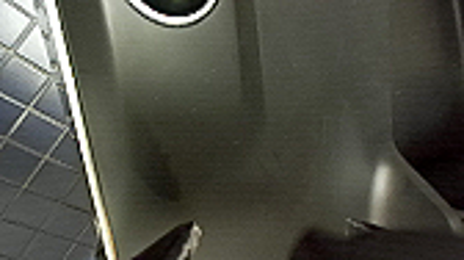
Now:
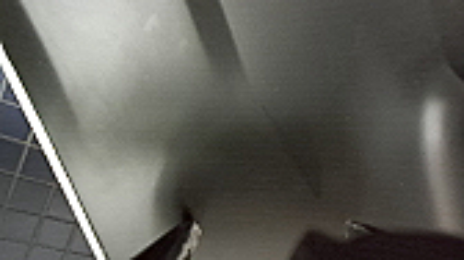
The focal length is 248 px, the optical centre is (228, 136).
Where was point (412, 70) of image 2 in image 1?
[373, 140]
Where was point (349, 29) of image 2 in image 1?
[340, 100]
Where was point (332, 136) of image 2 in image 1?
[314, 179]
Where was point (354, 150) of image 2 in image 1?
[326, 192]
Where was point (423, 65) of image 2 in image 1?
[380, 137]
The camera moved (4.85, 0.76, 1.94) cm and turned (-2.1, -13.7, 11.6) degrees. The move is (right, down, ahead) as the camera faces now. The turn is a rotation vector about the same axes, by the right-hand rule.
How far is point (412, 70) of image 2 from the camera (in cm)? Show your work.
Match in image 1: (373, 140)
Lens distortion: small
With the camera's turn undone = (373, 140) rotated by (2.1, 13.7, -11.6) degrees = (464, 89)
Parallax in x = 464 − 412 = 52 px
Pixels from centre = 464 − 228 = 236 px
Depth = (focal length × move right − pixels from centre × move ahead) ÷ parallax = (248 × 4.85 − 236 × 1.94) ÷ 52 = (1202.8 − 457.84) ÷ 52 = 744.96 ÷ 52 = 14.3 cm
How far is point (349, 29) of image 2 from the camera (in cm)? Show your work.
Match in image 1: (340, 100)
Lens distortion: small
With the camera's turn undone = (340, 100) rotated by (2.1, 13.7, -11.6) degrees = (410, 52)
Parallax in x = 410 − 349 = 61 px
Pixels from centre = 410 − 228 = 182 px
Depth = (focal length × move right − pixels from centre × move ahead) ÷ parallax = (248 × 4.85 − 182 × 1.94) ÷ 61 = (1202.8 − 353.08) ÷ 61 = 849.72 ÷ 61 = 13.9 cm
